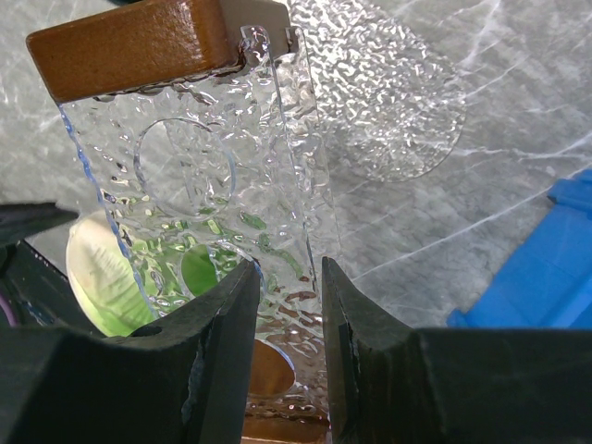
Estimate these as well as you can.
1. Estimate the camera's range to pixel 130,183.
It's 5.0 inches away.
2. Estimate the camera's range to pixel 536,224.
It's 11.8 inches away.
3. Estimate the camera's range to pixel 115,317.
It's 11.1 inches away.
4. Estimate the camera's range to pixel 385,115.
It's 12.0 inches away.
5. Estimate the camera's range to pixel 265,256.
It's 5.3 inches away.
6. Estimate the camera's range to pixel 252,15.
It's 4.2 inches away.
